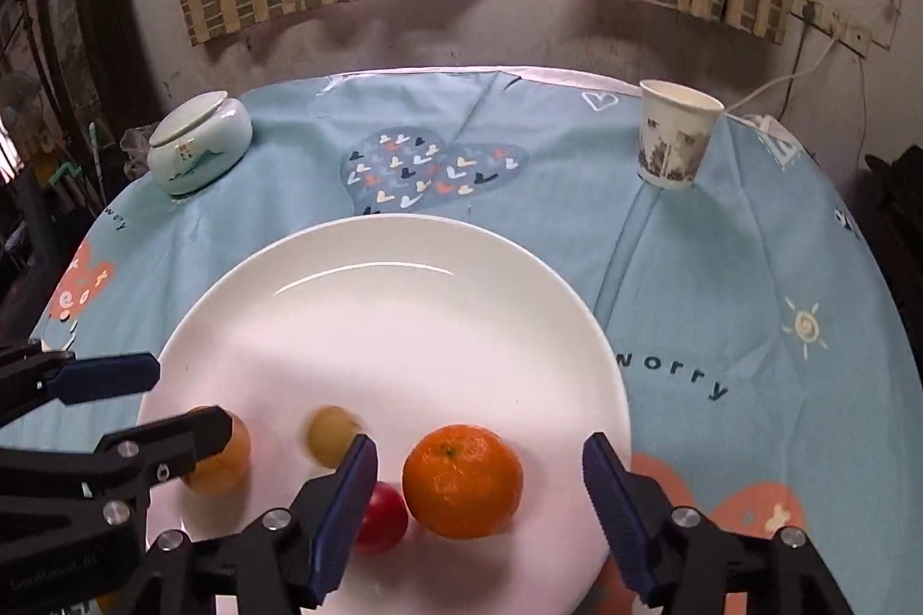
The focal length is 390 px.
[request] Does the fruit at (460, 475) fit in 60 mm of space side to side? (yes/no)
[reply] yes
[request] What depth does the camera see the fruit at (460, 475) at?
[reply] Approximately 134 mm.
